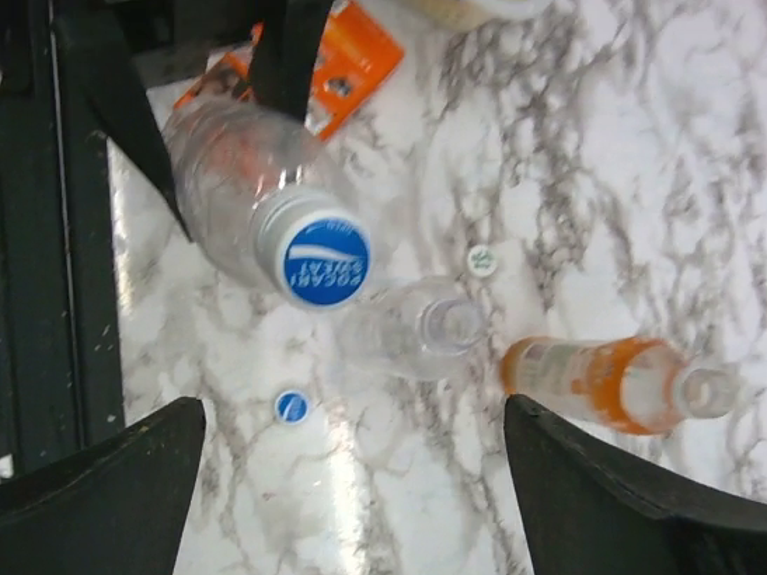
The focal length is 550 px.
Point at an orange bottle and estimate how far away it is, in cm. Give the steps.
Location: (609, 386)
Endpoints: (616, 340), (616, 431)
Size in pixels = 431 - 340 = 91 px
Physical size ~ 5.9 cm
Depth = focal length * physical size / size in pixels = 550 * 5.9 / 91 = 35.7 cm
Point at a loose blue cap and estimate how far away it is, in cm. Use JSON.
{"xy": [292, 406], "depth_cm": 45.6}
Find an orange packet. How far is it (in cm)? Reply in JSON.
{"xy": [342, 66], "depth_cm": 45.6}
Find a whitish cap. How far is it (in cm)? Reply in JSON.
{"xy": [483, 258], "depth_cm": 49.9}
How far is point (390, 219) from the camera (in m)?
0.49
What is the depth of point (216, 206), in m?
0.18
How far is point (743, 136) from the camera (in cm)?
56.8
